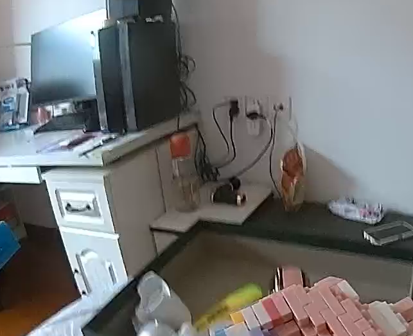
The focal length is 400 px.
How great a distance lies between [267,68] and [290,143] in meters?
0.282

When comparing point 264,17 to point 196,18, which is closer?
point 264,17

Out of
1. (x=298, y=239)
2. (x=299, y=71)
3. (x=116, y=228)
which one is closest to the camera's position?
(x=298, y=239)

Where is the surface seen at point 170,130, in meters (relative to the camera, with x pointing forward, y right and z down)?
(1.398, -0.132, -0.135)

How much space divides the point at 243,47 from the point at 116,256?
32.58 inches

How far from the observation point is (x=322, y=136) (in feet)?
4.385

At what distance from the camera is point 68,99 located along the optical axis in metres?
1.650

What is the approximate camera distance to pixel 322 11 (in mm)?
1219

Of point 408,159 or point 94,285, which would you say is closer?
point 408,159

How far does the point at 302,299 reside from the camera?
10.5cm

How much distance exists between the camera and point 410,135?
1179 millimetres

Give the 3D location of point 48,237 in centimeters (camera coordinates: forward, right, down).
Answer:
(233.7, -101.1, 38.2)

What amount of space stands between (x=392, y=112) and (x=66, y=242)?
1182 mm

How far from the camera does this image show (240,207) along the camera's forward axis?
1338 mm

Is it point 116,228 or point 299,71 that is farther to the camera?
point 299,71

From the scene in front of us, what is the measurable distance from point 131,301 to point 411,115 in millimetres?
1113

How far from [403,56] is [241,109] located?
1.971 ft

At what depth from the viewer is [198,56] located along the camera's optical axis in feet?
4.874

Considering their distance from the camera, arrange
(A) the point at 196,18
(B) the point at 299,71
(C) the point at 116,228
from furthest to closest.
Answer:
(A) the point at 196,18, (B) the point at 299,71, (C) the point at 116,228

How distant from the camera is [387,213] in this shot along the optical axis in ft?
4.104

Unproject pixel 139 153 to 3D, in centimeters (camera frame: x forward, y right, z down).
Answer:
(126.6, -21.5, -5.0)

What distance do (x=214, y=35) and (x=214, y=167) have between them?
0.510 meters

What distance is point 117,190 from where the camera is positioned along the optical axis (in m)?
1.180
